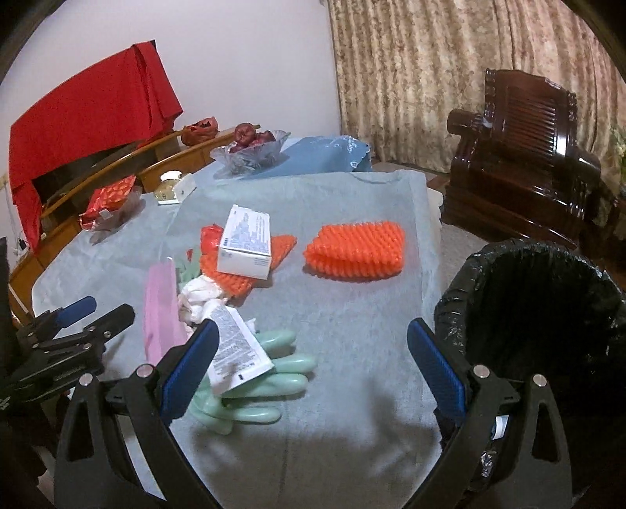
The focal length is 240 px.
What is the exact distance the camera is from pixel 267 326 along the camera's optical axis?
0.228 m

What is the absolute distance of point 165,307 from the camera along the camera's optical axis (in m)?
0.214

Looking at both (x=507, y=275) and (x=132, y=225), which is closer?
(x=507, y=275)

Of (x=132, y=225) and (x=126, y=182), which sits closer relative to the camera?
(x=132, y=225)

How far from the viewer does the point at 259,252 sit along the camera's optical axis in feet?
0.796

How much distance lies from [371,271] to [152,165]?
1477 mm

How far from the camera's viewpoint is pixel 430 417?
0.125 meters

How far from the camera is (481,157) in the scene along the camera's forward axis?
98.0cm

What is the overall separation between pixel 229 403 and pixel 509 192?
4.034ft

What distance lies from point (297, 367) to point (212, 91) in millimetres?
1939

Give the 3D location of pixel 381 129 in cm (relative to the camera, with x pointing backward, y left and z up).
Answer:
(-199.5, -64.7, 120.7)

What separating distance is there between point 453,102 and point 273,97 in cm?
149.9

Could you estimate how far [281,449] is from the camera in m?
0.133

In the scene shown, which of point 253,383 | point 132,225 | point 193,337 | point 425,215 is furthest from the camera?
point 132,225

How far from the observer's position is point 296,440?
0.454ft

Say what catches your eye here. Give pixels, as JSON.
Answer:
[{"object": "glass fruit bowl", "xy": [250, 152]}, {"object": "black-lined trash bin", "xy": [528, 313]}]

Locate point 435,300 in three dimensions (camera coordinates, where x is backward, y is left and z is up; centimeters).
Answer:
(-19.7, -11.1, -4.1)

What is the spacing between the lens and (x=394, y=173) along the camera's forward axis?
428 mm
